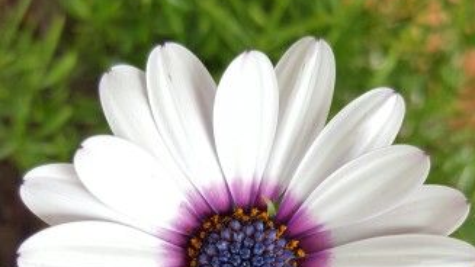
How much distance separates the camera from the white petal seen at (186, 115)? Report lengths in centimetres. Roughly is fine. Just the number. 21
